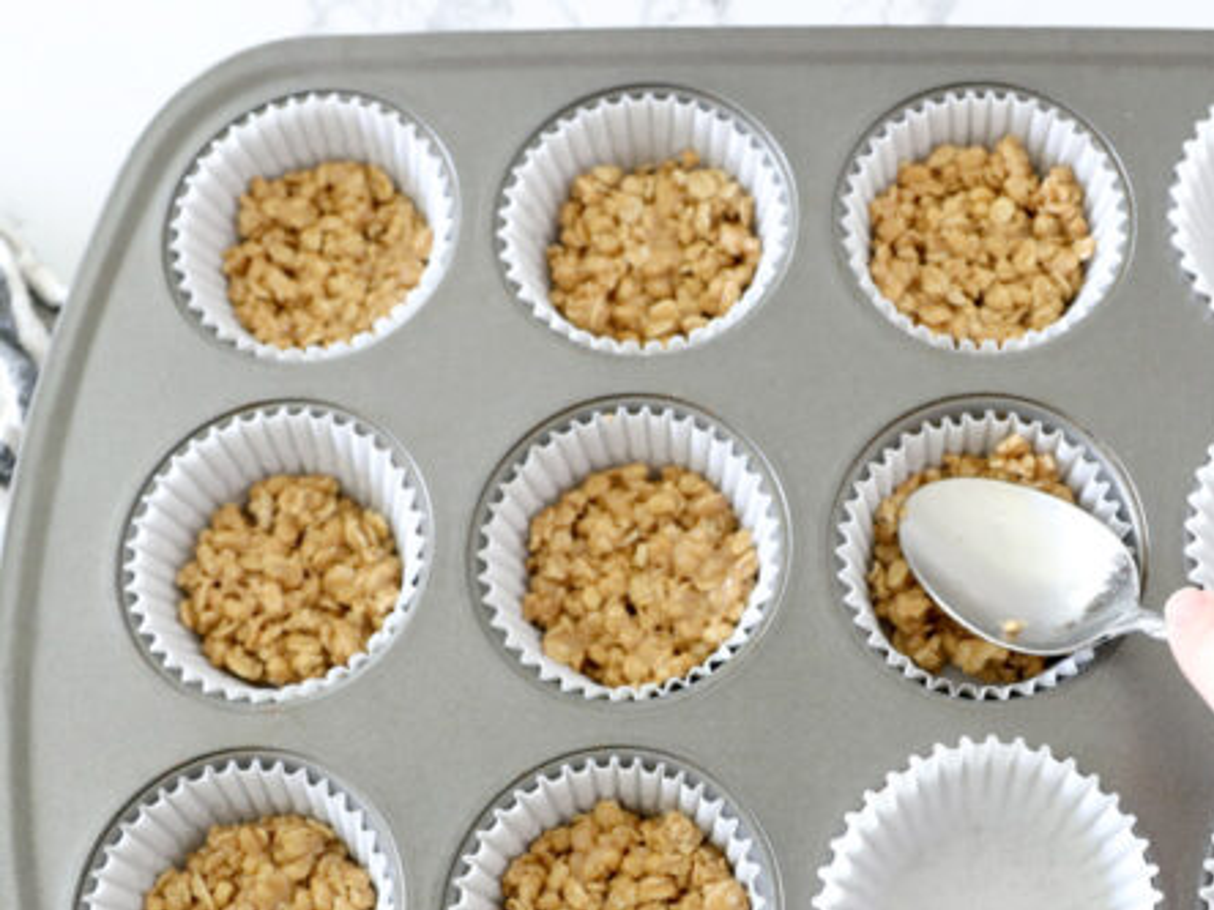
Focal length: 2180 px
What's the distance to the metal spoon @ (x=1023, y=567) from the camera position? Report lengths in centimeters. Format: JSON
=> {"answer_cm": 43.4}
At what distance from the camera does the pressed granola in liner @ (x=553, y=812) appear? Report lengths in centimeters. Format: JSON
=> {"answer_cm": 43.1}
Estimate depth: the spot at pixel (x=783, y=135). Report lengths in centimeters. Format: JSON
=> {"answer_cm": 45.9}
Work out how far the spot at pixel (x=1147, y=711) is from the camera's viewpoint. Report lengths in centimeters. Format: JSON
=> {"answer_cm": 42.3}
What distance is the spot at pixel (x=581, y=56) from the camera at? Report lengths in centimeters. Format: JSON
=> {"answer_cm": 46.3}
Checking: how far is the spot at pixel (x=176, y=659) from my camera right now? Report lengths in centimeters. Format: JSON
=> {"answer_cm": 43.4}
